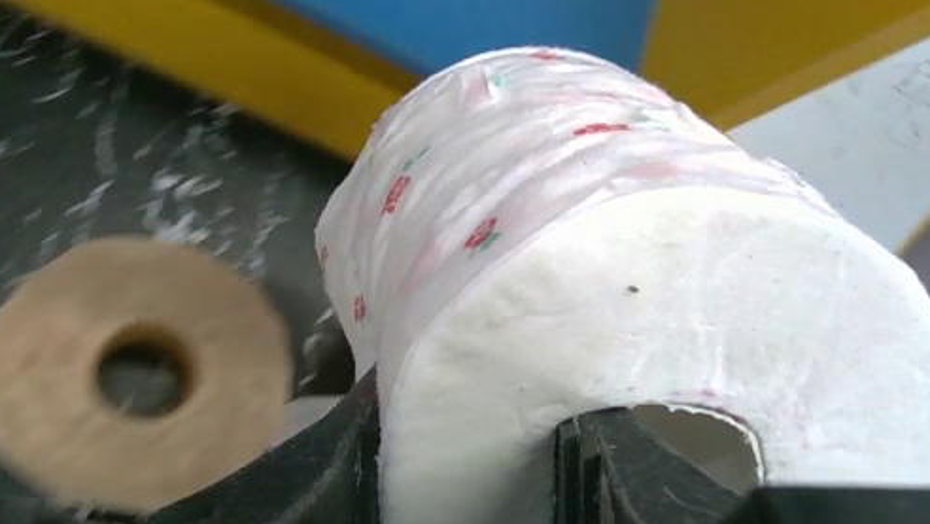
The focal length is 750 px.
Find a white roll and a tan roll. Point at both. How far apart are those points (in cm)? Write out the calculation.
White roll: at (549, 246), depth ~ 9.8 cm
Tan roll: at (116, 294), depth ~ 29.6 cm
Difference in the image plane ~ 16.8 cm
Depth difference = 29.6 - 9.8 = 19.8 cm
Straight-line distance = sqrt(difference in the image plane**2 + depth difference**2) = sqrt(16.8**2 + 19.8**2) = 26.0 cm
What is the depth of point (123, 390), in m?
0.385
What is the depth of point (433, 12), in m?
0.341
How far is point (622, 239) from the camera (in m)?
0.099
